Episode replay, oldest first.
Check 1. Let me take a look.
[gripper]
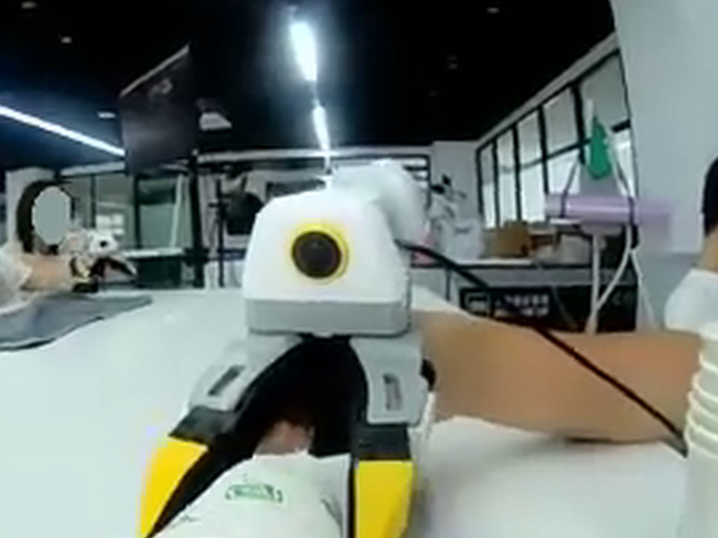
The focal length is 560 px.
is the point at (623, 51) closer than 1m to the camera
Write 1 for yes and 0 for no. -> 0
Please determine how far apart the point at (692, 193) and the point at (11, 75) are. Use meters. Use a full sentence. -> As the crow flies, the point at (692, 193) to the point at (11, 75) is 5.33m.
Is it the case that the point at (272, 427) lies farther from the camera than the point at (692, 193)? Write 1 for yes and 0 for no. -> 0
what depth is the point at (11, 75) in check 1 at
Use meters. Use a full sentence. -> The image puts the point at (11, 75) in check 1 at a depth of 4.26m.
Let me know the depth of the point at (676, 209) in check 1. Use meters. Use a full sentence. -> The camera depth at the point at (676, 209) in check 1 is 2.58m.
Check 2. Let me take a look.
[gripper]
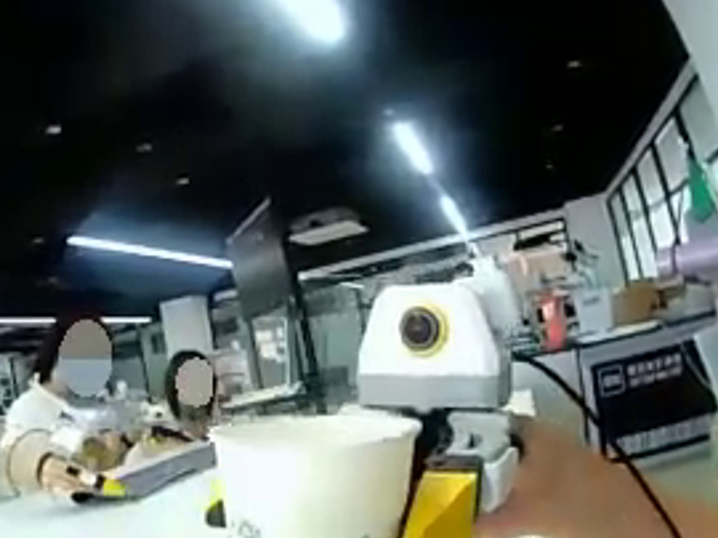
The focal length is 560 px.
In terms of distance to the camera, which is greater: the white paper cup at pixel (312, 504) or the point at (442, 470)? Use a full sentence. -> Of the white paper cup at pixel (312, 504) and the point at (442, 470), the camera is farther from the point at (442, 470).
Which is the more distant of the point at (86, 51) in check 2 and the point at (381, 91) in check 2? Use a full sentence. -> Of the point at (86, 51) in check 2 and the point at (381, 91) in check 2, the camera is farther from the point at (381, 91) in check 2.
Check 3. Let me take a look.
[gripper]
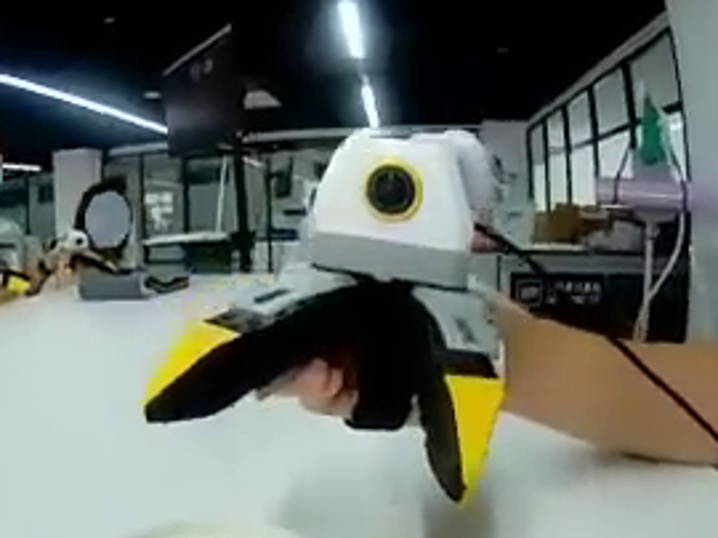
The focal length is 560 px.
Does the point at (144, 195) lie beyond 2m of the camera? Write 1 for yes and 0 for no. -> 1
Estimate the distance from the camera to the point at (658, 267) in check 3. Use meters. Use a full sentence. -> Looking through the camera, the point at (658, 267) in check 3 is about 2.88m away.
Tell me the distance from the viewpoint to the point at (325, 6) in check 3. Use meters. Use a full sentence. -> The camera depth at the point at (325, 6) in check 3 is 4.33m.
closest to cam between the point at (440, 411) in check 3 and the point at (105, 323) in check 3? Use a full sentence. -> Between the point at (440, 411) in check 3 and the point at (105, 323) in check 3, the one closer to the camera is the point at (440, 411) in check 3.
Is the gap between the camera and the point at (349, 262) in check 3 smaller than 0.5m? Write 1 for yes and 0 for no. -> 1
